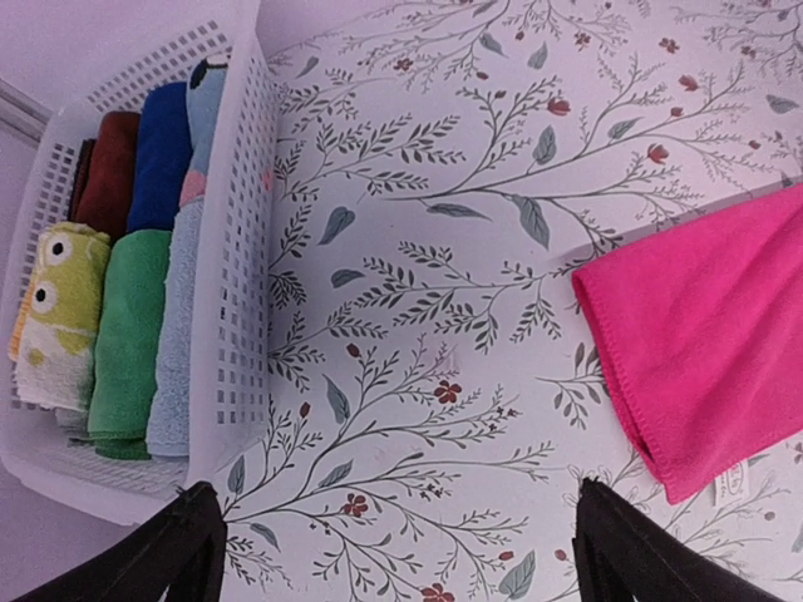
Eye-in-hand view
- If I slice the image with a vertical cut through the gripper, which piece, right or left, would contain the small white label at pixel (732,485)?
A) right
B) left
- A) right
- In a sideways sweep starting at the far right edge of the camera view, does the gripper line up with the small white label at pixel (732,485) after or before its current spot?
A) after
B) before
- B) before
